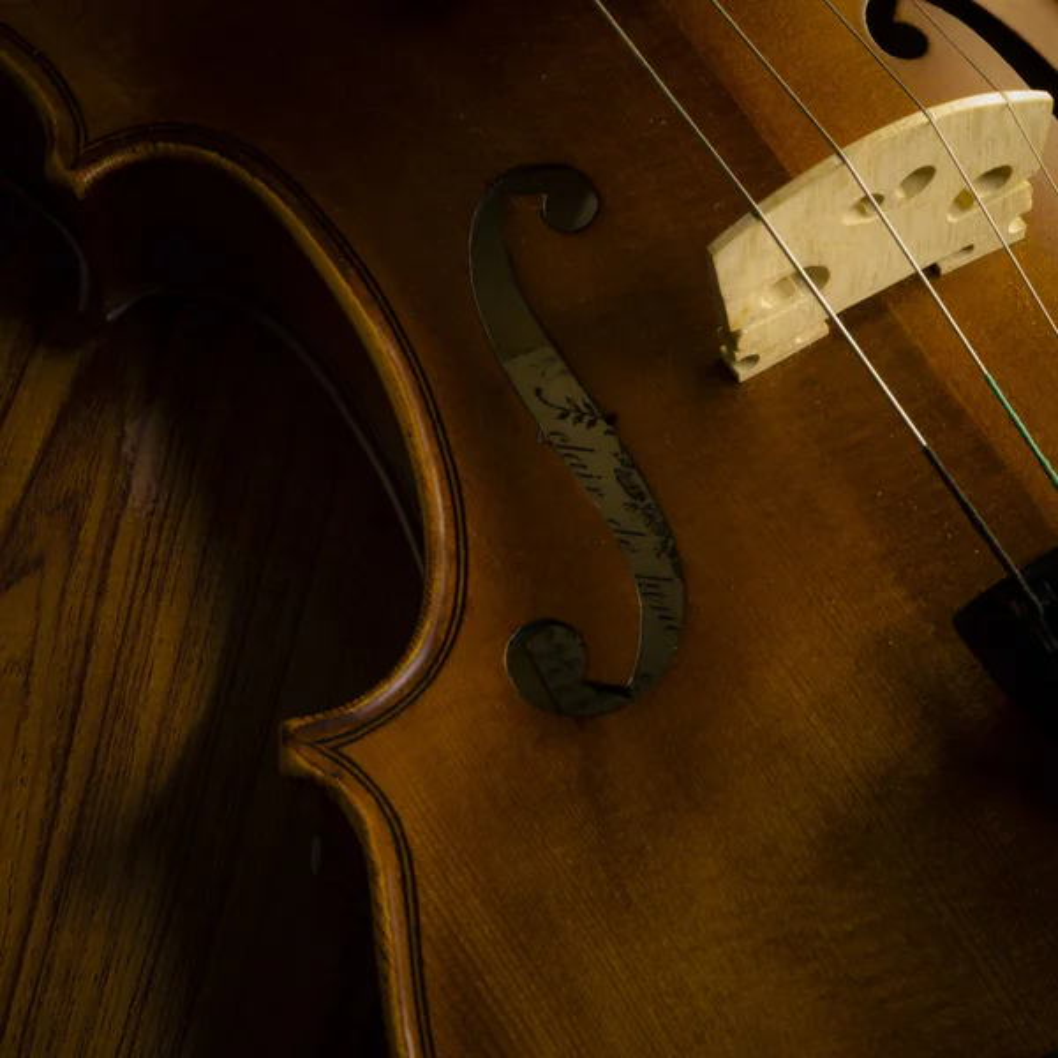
Relative to the camera, the violin bridge sits at a depth of 0.209 m.
The violin scroll-shaped cutout at (582, 452) lies at roughly 0.214 m from the camera.
The violin bridge at (861, 233) and the violin scroll-shaped cutout at (582, 452) are 0.040 m apart.
The spot at pixel (101, 168) sits 0.241 m from the camera.
Comparing how far the spot at pixel (337, 478) and the spot at pixel (699, 468) are from the camera, the nearer is the spot at pixel (699, 468).
From the viewpoint of this photo, the spot at pixel (438, 884) is 0.195 m away.
distance from the spot at pixel (699, 468) to the spot at pixel (337, 478) is roughly 0.081 m
The direct distance between the spot at pixel (438, 884) and the spot at pixel (101, 168) works out to 0.107 m.
